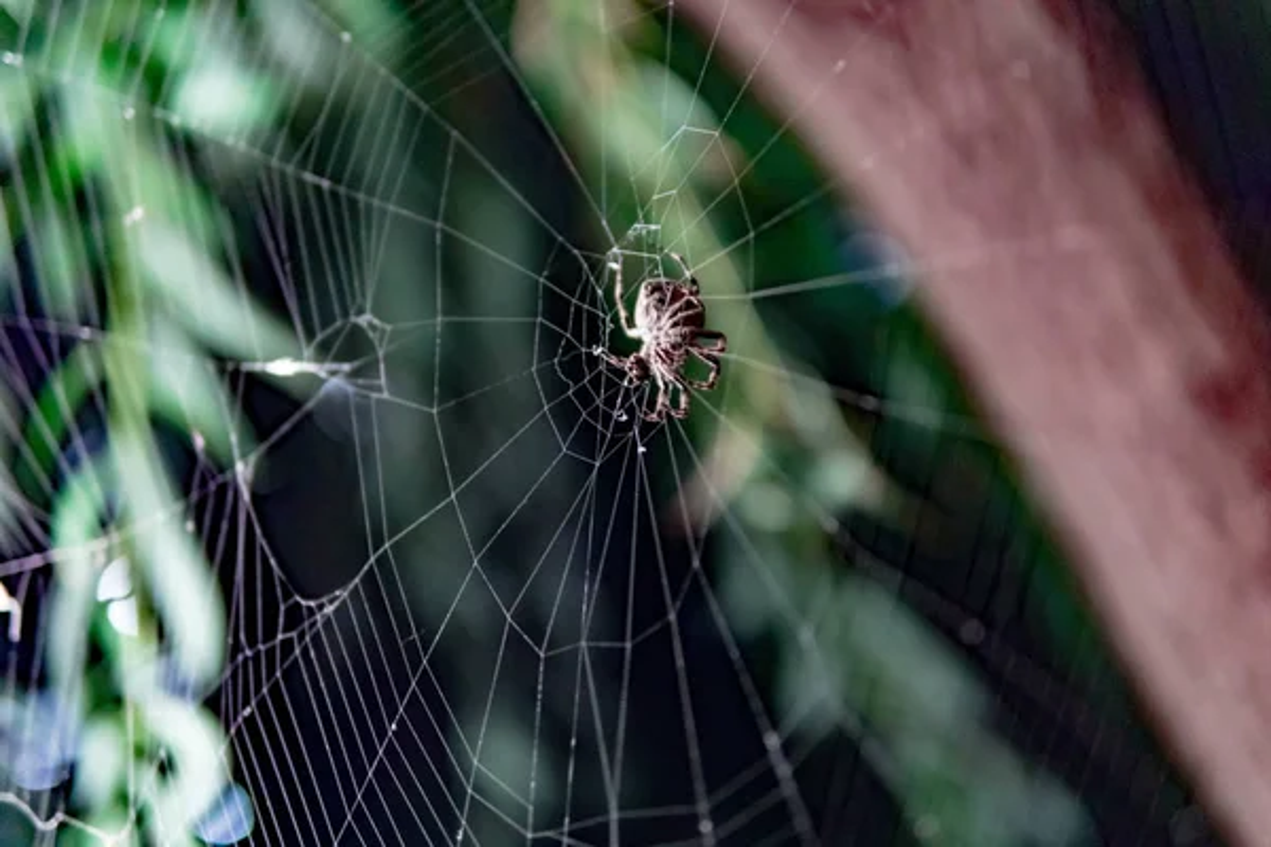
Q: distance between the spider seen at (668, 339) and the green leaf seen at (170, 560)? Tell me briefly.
Around 9.0 cm.
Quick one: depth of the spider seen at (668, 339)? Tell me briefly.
28.3 cm from the camera.
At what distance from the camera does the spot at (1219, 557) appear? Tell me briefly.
The camera is 18.1 cm from the spot at (1219, 557).
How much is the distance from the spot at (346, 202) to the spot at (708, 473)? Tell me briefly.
It comes to 7.6 cm.
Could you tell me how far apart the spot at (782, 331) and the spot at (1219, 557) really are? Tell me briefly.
8.8 cm or so.
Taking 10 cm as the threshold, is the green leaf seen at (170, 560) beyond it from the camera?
yes
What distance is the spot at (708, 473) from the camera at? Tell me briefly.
Around 27.5 cm.
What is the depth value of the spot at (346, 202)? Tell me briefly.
Close to 29.0 cm.
